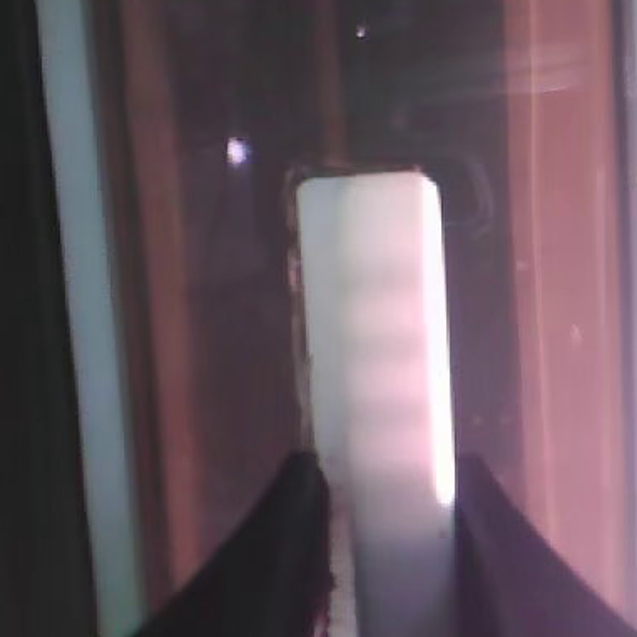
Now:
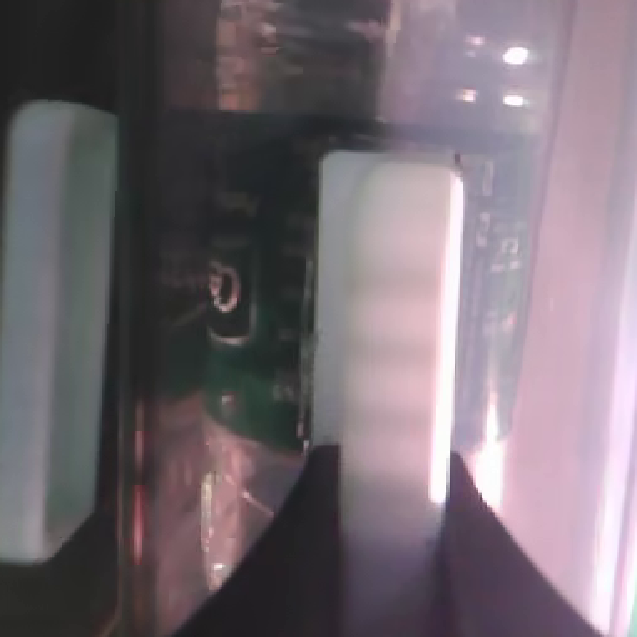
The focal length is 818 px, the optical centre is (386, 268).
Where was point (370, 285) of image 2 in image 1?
moved
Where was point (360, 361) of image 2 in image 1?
moved
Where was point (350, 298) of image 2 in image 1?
moved
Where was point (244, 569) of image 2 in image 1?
on the gripper
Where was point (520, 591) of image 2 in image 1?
on the gripper
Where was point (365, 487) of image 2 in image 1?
moved
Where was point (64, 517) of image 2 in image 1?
out of view
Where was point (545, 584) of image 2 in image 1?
on the gripper
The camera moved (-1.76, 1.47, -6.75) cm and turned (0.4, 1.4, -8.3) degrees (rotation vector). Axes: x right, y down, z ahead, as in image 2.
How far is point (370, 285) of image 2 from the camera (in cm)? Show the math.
In image 1: it moved, so can't triangulate
Estimated depth ≈ 9.6 cm
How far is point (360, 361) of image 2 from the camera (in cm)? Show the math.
In image 1: it moved, so can't triangulate
Estimated depth ≈ 9.6 cm
